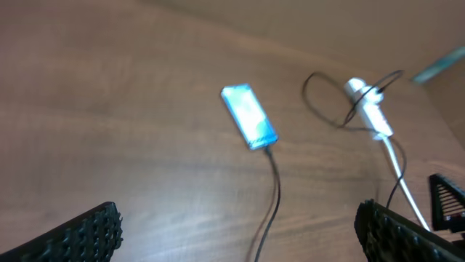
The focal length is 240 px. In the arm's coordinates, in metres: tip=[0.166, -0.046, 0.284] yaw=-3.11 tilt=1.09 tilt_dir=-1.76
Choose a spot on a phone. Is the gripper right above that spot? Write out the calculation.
Phone: at (245, 110)
Where the gripper would land: below the image
Error right in the image ≈ 0.146 m
Error up in the image ≈ 0.308 m
Image right, in the arm's axes = (cos(yaw), sin(yaw)) = (cos(-3.11), sin(-3.11)) = (-1.000, -0.032)
Image up, in the arm's axes = (-sin(yaw), cos(yaw)) = (0.032, -1.000)
Move = error right * image right + error up * image up = 0.146 * (-1.000, -0.032) + 0.308 * (0.032, -1.000) = (-0.136, -0.313) m
Target = tip + move = (0.166, -0.046) + (-0.136, -0.313) = (0.030, -0.359) m
Distance to move = sqrt((-0.136)^2 + (-0.313)^2) = 0.341 m
Lined up (within 0.02 m)? 0.341 >= 0.02, so no
